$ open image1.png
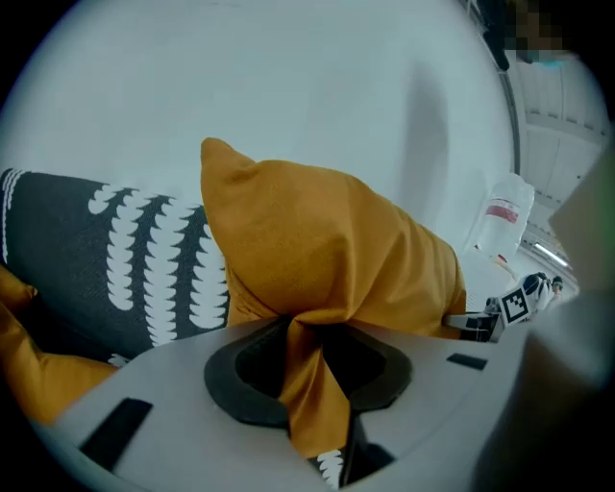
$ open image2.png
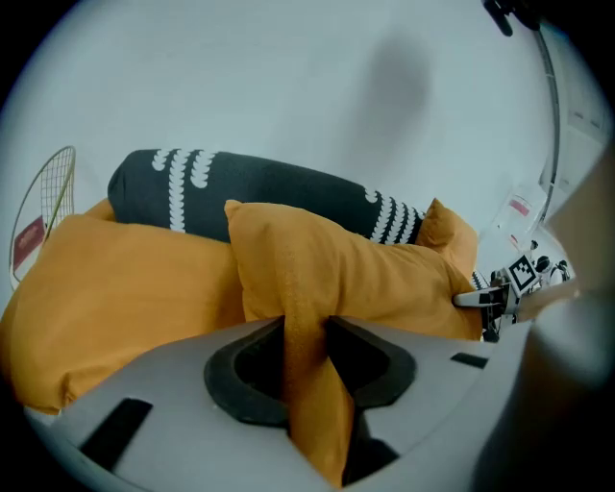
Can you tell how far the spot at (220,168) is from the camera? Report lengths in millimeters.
305
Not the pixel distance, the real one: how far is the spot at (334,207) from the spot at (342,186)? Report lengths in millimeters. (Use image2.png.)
64
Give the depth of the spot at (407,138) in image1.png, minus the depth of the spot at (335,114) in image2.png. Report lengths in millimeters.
-61
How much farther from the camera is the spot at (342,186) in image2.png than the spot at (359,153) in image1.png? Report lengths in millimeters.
161
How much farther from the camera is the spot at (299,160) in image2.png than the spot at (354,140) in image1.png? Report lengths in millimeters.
154
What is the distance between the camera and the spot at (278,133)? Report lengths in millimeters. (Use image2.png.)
324
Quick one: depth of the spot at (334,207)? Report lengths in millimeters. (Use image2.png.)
399
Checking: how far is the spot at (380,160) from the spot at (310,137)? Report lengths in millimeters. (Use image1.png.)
149
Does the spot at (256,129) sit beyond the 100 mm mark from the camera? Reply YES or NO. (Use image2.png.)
YES
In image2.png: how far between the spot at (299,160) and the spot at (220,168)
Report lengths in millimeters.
210
